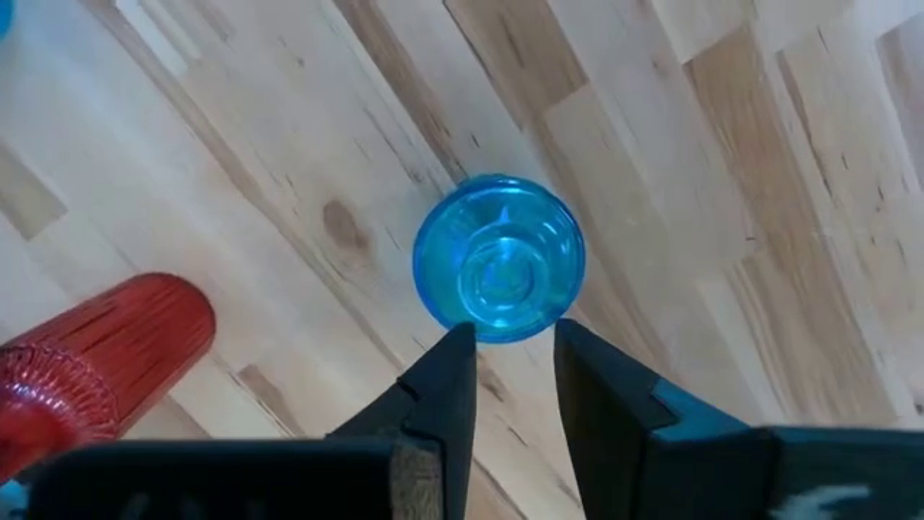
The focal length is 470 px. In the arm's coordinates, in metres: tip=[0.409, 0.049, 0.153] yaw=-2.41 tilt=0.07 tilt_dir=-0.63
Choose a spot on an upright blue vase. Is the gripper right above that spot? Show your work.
Upright blue vase: pixel (497, 278)
Where the gripper would land: (503, 258)
Offset right in the image ≈ -0.002 m
Offset up in the image ≈ -0.008 m
Image right, in the arm's axes = (cos(yaw), sin(yaw)) = (cos(-2.41), sin(-2.41)) = (-0.744, -0.668)
Image up, in the arm's axes = (-sin(yaw), cos(yaw)) = (0.668, -0.744)
Move = offset right × image right + offset up × image up = -0.002 × (-0.744, -0.668) + (-0.008) × (0.668, -0.744) = (-0.004, 0.007) m
New position = tip + move = (0.409, 0.049) + (-0.004, 0.007) = (0.405, 0.056) m
Length of the move = √((-0.004)² + 0.007²) = 0.008 m
Lined up (within 0.02 m)? 0.008 < 0.02, so yes
